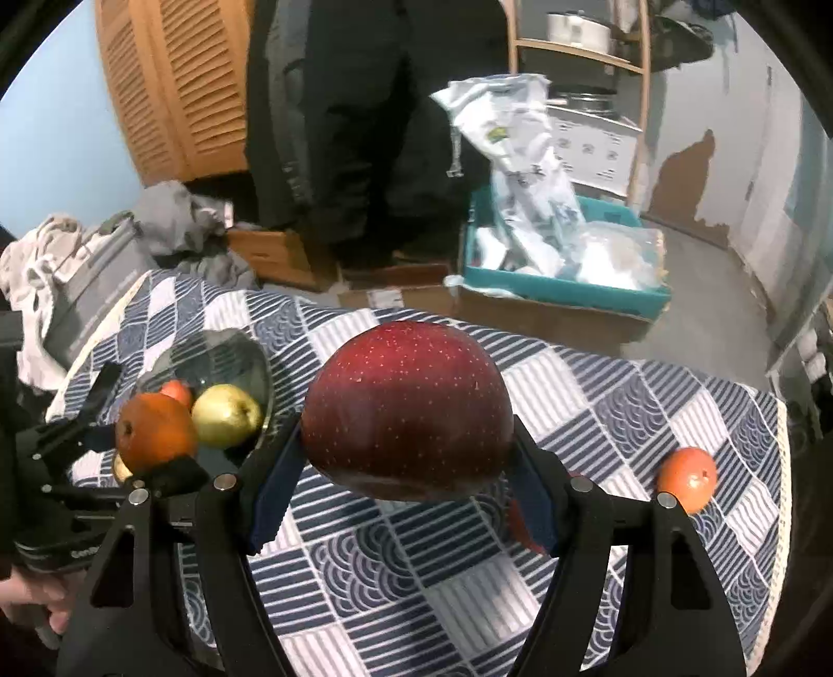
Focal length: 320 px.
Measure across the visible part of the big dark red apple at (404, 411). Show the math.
True size: about 6.3 cm
Edge pixels: (301, 416), (511, 406)
Size in the image = sqrt((511 - 301)^2 + (416 - 406)^2) = 210 px
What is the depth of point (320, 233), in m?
0.583
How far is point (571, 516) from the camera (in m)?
0.061
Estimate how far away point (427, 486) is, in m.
0.083
